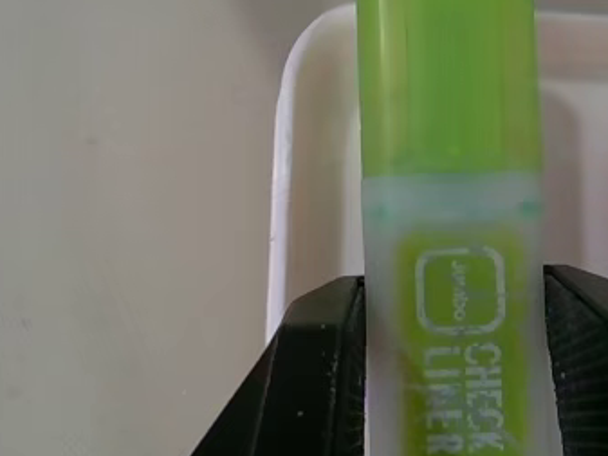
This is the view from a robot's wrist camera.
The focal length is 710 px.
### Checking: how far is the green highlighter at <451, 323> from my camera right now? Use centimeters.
It's about 9.0 cm away.

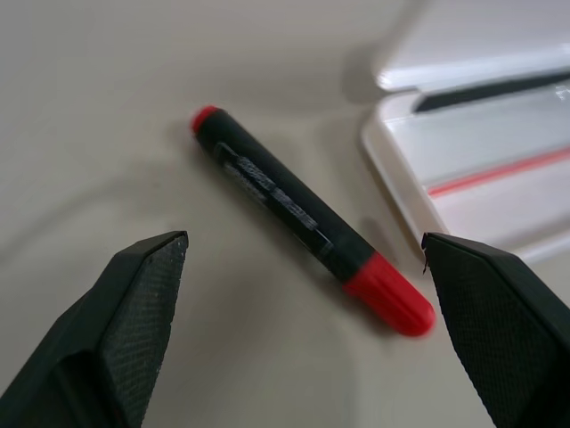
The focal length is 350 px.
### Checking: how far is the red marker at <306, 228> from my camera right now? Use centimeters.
It's about 13.6 cm away.

